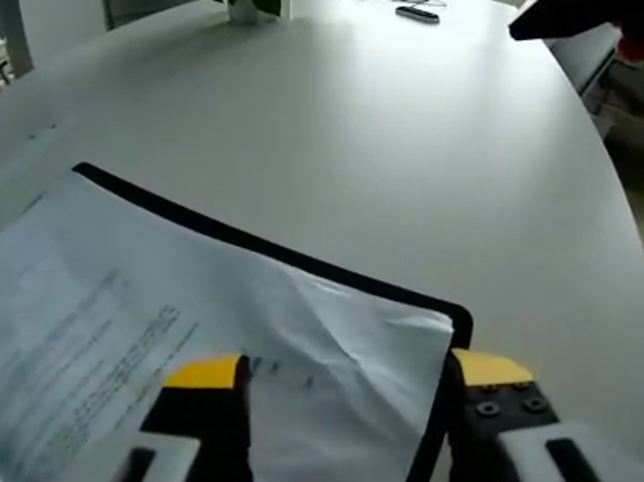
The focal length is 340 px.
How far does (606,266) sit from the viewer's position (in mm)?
159

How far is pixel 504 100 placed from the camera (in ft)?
1.021

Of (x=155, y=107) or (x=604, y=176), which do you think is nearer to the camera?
(x=604, y=176)

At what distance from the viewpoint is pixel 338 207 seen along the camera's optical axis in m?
0.201

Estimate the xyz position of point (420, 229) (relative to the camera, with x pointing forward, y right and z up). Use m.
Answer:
(0.187, 0.056, 0.006)

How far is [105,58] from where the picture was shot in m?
0.495

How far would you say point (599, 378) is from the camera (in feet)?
0.378

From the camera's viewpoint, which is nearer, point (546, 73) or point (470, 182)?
point (470, 182)

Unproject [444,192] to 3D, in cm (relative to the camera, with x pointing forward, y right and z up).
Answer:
(20.8, 7.9, 3.0)

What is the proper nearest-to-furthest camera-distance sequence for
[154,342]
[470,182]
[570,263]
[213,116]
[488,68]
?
1. [154,342]
2. [570,263]
3. [470,182]
4. [213,116]
5. [488,68]

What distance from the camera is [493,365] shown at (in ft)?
0.303

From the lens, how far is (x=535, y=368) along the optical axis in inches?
4.98

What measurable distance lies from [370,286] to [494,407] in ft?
0.309

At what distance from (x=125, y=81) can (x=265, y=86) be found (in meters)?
0.232

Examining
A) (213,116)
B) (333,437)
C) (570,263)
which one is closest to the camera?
(333,437)

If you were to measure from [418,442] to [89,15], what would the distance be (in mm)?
3064

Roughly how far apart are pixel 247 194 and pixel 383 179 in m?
0.088

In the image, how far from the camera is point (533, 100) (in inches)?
12.50

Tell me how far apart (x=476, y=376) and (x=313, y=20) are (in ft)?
2.216

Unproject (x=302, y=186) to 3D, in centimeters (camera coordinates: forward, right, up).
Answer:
(21.5, -1.3, 3.5)

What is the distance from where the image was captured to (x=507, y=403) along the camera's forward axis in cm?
7.3

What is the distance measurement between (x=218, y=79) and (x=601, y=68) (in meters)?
0.733

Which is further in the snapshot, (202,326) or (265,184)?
(265,184)
